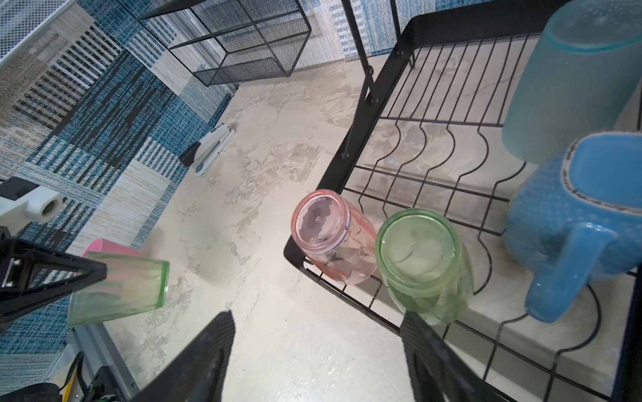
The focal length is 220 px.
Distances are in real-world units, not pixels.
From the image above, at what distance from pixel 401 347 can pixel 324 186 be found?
0.197 metres

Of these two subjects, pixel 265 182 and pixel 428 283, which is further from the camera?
pixel 265 182

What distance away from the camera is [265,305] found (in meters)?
0.343

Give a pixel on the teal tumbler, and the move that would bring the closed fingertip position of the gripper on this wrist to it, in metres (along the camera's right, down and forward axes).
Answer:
(570,80), offset (0.193, -0.135, 0.077)

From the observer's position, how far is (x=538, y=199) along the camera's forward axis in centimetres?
15.9

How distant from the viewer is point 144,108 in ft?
2.017

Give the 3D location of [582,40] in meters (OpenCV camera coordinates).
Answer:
(0.187, -0.104, 0.158)

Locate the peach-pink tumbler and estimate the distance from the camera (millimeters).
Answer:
[333, 237], 210 millimeters

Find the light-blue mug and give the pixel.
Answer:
[570, 222]

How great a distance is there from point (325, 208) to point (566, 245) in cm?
17.2

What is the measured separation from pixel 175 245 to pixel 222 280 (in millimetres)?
196

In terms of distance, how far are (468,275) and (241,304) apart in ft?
1.060

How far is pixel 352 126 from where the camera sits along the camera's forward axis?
31.3 centimetres

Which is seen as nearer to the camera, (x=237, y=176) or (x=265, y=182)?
(x=265, y=182)

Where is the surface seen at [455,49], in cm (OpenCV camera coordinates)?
(23.3, -23.4, 37.9)

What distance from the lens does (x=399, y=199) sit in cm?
30.6

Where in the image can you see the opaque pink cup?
(104,247)

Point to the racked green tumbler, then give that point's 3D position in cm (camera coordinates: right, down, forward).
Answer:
[424, 257], at (8.1, 4.1, 17.0)

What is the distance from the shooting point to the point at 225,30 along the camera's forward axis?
0.531 m

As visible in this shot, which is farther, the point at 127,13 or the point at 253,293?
the point at 127,13

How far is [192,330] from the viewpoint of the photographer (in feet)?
1.268

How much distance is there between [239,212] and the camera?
1.526 ft
